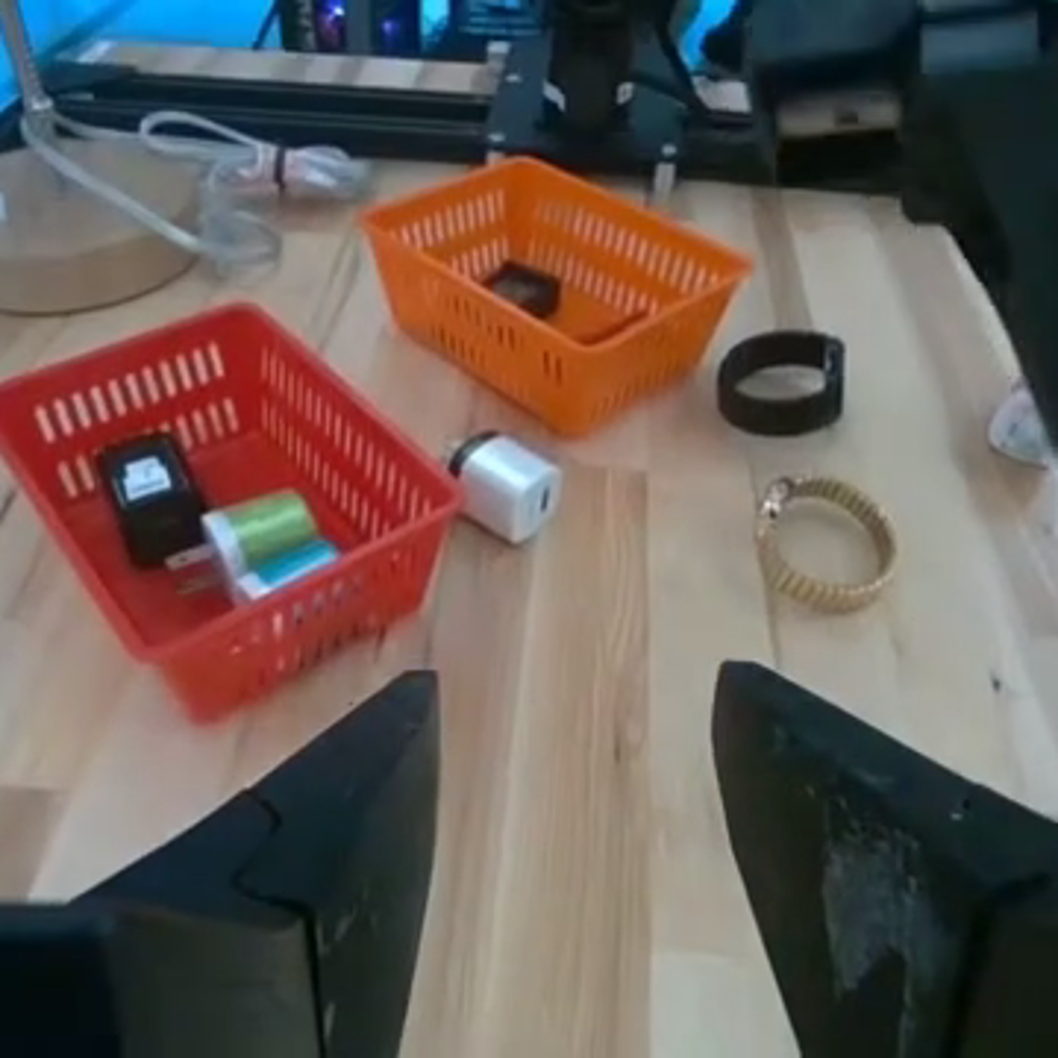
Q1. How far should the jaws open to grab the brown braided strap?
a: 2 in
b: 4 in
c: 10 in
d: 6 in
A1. a

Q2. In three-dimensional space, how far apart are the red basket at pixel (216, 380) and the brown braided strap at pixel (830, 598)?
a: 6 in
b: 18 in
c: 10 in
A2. c

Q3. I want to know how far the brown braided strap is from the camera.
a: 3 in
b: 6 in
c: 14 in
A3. c

